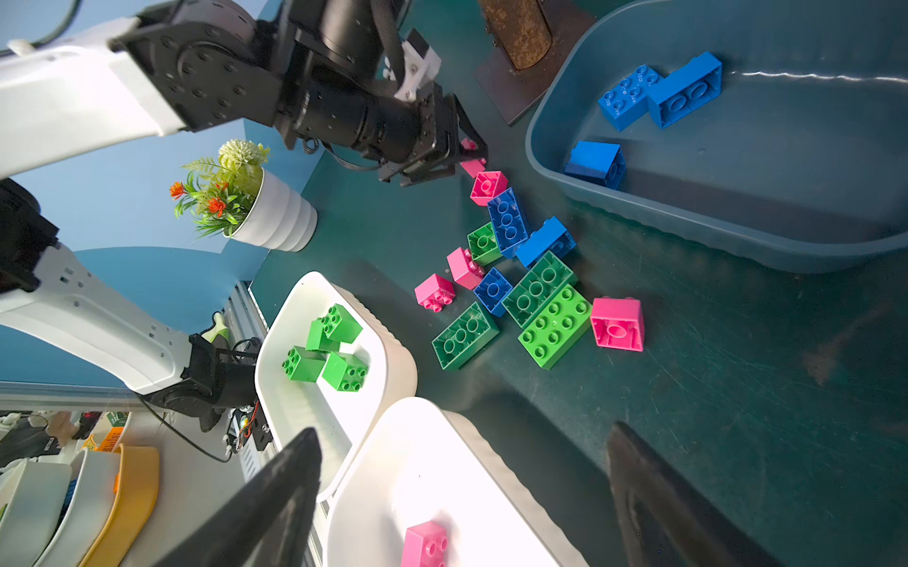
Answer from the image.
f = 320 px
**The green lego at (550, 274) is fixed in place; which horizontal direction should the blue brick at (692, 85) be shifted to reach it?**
left

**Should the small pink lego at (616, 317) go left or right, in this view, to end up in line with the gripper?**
left

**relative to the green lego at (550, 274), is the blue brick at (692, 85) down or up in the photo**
up

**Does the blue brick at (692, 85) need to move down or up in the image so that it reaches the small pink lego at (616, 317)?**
down

